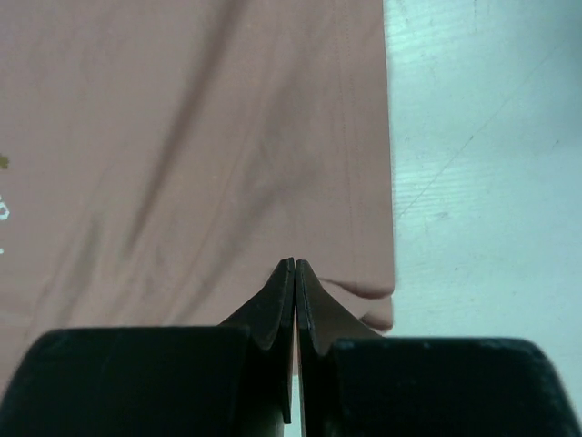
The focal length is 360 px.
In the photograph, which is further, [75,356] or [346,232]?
[346,232]

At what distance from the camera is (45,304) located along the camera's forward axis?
27.4cm

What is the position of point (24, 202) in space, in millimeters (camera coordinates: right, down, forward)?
(-189, -15, 244)

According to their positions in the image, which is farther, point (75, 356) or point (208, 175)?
point (208, 175)

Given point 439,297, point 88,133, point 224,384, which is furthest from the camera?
point 439,297

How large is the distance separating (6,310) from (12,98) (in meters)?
0.167

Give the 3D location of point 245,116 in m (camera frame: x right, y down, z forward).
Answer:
(-0.031, -0.064, 0.213)

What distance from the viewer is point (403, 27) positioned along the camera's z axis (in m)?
0.191

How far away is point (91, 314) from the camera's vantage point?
0.274 meters

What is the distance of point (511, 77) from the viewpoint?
0.641 ft

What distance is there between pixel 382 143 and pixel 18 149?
0.766 feet

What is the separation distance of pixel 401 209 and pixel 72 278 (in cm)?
24.1

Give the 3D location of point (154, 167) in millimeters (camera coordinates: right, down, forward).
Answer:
(-92, -36, 227)

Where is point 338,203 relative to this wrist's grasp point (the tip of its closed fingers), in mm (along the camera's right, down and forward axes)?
(27, -31, 79)

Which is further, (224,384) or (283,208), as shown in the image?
(283,208)

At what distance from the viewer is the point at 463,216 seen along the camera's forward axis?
8.87 inches

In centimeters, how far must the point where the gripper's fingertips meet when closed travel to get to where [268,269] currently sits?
10.2

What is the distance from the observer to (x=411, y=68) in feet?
0.649

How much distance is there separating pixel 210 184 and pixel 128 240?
7.4 cm

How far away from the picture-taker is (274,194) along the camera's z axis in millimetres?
229

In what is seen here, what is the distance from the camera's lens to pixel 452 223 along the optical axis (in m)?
0.228

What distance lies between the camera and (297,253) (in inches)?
9.57

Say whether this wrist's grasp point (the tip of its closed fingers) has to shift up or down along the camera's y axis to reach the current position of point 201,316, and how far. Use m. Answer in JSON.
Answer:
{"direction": "down", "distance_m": 0.051}

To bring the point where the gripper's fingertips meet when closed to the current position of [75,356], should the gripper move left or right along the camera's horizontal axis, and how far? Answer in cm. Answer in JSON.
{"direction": "left", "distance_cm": 1.9}

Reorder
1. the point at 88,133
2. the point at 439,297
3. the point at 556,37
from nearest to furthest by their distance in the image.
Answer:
the point at 556,37 → the point at 88,133 → the point at 439,297

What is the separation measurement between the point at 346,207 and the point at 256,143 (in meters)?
0.069

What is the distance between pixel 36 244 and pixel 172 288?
10.2 centimetres
